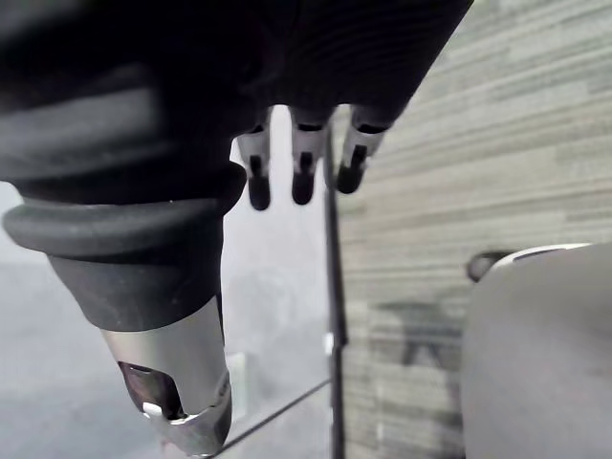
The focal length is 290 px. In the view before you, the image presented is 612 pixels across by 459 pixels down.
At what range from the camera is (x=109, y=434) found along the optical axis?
0.852 ft

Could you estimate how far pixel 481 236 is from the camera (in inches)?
20.99

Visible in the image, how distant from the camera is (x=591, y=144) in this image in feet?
1.526

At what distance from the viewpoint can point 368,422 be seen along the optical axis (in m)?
0.590

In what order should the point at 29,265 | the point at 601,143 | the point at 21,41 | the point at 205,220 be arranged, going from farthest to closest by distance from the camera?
the point at 601,143 → the point at 29,265 → the point at 205,220 → the point at 21,41

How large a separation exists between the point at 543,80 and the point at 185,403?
0.719 meters

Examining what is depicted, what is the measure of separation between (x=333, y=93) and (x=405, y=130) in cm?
65.2

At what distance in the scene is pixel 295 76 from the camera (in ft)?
0.198

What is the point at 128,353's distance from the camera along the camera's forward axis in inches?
2.39

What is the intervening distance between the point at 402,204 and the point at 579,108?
32.3cm

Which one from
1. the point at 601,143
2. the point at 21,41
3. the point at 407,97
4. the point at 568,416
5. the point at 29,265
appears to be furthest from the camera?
the point at 601,143

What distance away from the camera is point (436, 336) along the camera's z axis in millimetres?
549

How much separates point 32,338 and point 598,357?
0.359 meters

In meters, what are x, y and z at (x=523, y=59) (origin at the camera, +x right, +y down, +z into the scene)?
(0.421, -0.332, 0.534)

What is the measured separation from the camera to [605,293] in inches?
5.43

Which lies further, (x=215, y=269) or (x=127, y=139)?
(x=215, y=269)

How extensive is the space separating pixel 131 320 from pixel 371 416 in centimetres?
66.1

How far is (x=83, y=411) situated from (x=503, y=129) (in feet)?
2.388

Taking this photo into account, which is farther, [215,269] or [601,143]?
[601,143]

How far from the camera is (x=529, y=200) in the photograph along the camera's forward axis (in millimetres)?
502

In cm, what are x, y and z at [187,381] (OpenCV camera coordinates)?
(-2.6, 3.4, 6.9)

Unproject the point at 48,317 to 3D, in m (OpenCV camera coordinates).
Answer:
(-0.203, 0.065, 0.236)

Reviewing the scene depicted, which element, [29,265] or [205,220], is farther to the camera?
[29,265]
